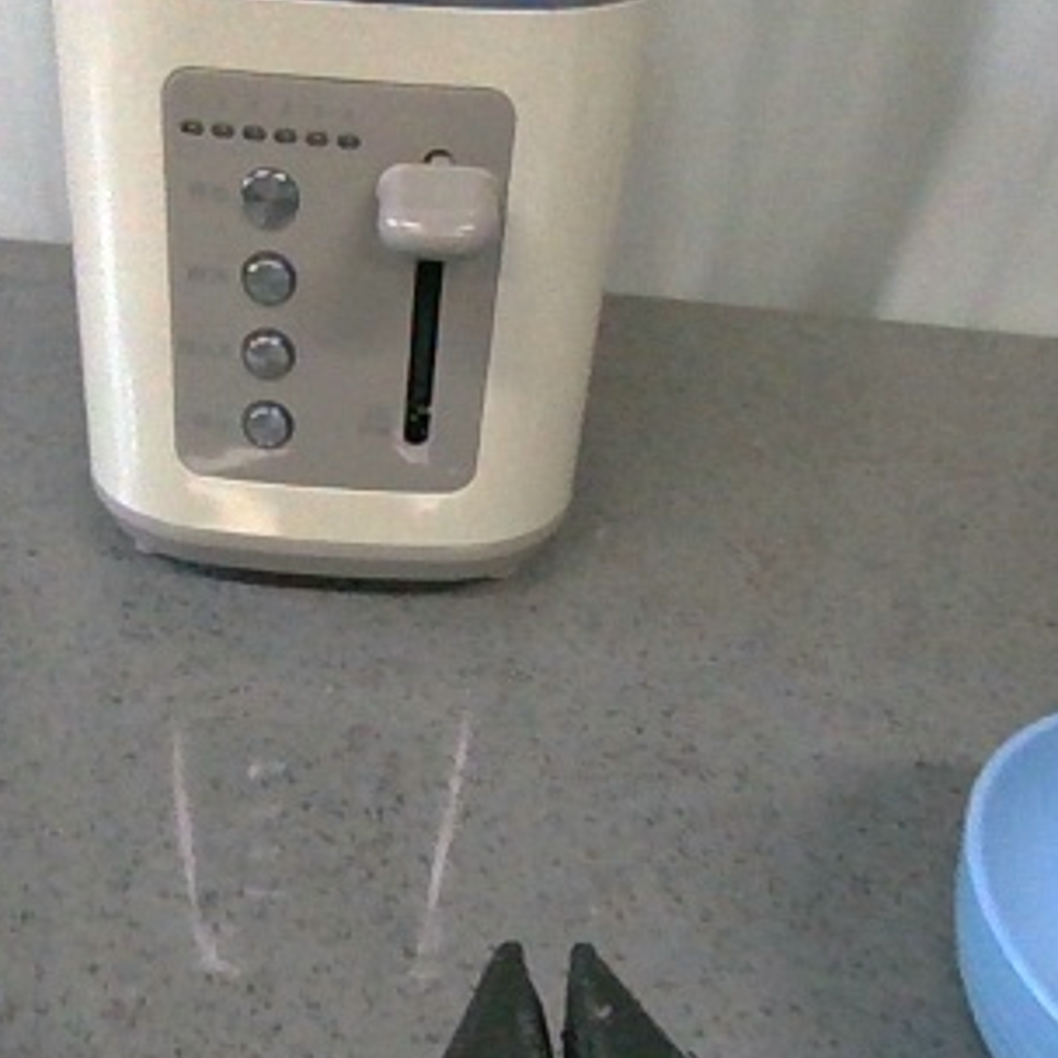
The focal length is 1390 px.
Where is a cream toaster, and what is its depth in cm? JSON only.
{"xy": [346, 196], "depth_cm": 35.3}
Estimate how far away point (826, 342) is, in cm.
64.1
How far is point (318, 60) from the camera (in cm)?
33.5
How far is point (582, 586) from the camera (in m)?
0.466
